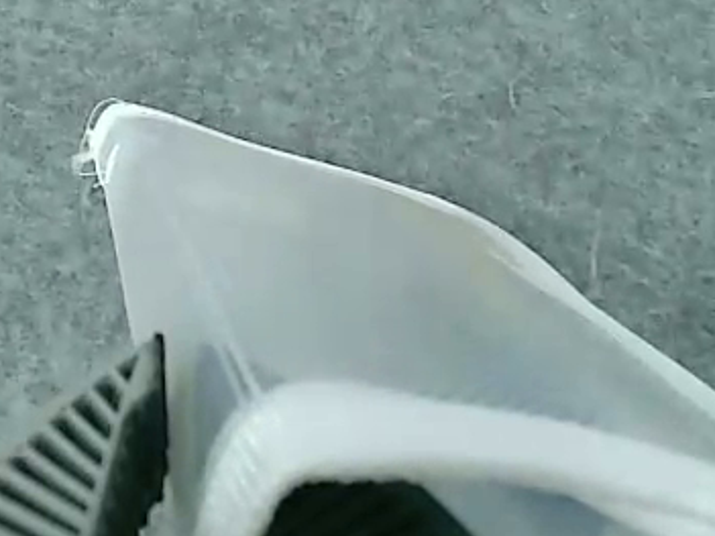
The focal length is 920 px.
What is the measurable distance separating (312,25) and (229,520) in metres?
0.238

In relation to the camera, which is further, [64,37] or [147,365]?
[64,37]

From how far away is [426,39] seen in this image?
1.046ft

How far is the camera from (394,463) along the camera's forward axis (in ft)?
0.347

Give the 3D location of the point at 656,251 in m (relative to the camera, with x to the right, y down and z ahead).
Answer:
(0.096, -0.005, 0.307)

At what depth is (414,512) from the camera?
0.101 meters

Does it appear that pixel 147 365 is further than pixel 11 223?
No

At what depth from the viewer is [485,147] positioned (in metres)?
0.309

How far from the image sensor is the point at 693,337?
0.299 meters

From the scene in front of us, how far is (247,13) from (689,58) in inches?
6.13

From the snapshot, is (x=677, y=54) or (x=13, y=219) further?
(x=677, y=54)

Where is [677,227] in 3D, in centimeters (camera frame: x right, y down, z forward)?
(10.3, -1.3, 31.1)

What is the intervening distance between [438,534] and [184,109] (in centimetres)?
22.1

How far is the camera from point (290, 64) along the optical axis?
306 millimetres

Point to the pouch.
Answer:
[436, 314]

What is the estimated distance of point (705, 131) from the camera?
32.7 cm

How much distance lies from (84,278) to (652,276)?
0.584ft

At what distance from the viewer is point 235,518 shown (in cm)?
10.2
